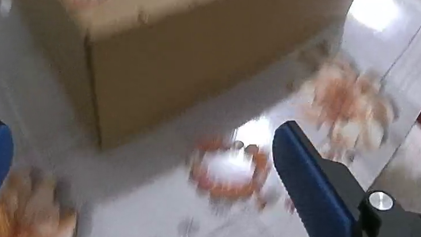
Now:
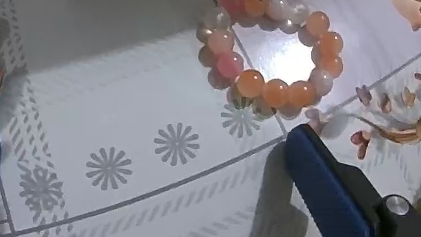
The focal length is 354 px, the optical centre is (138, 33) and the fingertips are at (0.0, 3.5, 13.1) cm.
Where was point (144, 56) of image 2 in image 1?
[159, 185]
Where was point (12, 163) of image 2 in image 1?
out of view
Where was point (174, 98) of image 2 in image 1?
[181, 205]
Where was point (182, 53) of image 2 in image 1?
[179, 179]
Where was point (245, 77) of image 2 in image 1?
[216, 186]
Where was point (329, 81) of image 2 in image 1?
[264, 176]
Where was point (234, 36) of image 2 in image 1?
[206, 164]
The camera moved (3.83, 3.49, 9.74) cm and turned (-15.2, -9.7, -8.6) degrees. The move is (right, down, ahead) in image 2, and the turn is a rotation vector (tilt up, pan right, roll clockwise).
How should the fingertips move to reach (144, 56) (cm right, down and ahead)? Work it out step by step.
Match in image 1: (159, 185)
Lens distortion: large, but it mostly cancels out here
Corrected for the turn = (159, 185) rotated by (15.2, 9.7, 8.6) degrees = (201, 91)
Shift in x = 201 - 144 = 57 px
Pixels from centre = 201 - 138 = 63 px
Depth = (focal length * move right - pixels from centre * move ahead) / shift = (354 * 3.83 - 63 * 9.74) / 57 = (1355.82 - 613.62) / 57 = 742.2 / 57 = 13.0 cm
Right of the camera = (x - centre x) * depth / focal length = (144 - 138) * 13.0 / 354 = 0.2 cm
Down from the camera = (y - centre y) * depth / focal length = (56 - 33) * 13.0 / 354 = 0.8 cm
From the fingertips = (right, down, depth) - fingertips = (0.2, 0.8, 13.0) - (0.0, 3.5, 13.1) = (0.2, -2.7, -0.1) cm
Between the fingers? no
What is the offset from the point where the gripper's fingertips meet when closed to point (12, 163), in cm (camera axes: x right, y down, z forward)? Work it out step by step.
Match in image 1: out of view, so can't triangulate
Depth by eye: about 11.1 cm
Right of the camera: about -4.4 cm
Down from the camera: about 4.5 cm
From the fingertips = (right, down, depth) - fingertips = (-4.4, 4.5, 11.1) - (0.0, 3.5, 13.1) = (-4.4, 1.0, -2.0) cm
Between the fingers? maybe
